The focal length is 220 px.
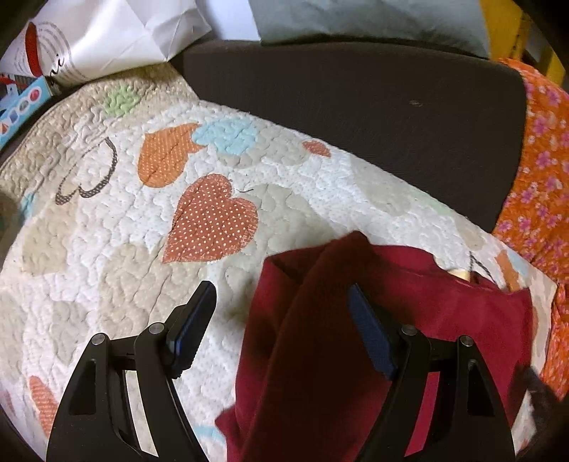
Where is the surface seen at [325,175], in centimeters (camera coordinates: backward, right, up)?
(-24.3, 5.0, 6.7)

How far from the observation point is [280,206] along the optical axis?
213 millimetres

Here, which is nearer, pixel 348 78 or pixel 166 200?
pixel 166 200

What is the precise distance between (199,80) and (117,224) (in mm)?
295

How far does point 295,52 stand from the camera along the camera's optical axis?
0.746 ft

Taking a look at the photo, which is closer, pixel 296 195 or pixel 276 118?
pixel 296 195

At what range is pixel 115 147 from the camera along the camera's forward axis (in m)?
0.218

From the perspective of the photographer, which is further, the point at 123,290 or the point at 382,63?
the point at 382,63

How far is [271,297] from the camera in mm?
152

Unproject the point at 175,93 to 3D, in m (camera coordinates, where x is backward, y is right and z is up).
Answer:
(-0.306, -0.194, 0.255)

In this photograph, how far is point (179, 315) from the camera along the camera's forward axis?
81 millimetres

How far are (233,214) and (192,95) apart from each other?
284 mm

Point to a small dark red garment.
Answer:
[356, 338]

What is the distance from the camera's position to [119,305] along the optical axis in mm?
148

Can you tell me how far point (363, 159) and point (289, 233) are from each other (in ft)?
0.607

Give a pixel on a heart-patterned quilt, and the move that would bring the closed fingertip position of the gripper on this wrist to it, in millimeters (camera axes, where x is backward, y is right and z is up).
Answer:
[107,270], offset (-27, -166, -1)

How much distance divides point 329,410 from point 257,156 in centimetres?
25.4

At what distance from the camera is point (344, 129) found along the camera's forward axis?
11.01 inches

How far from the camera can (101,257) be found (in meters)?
0.161
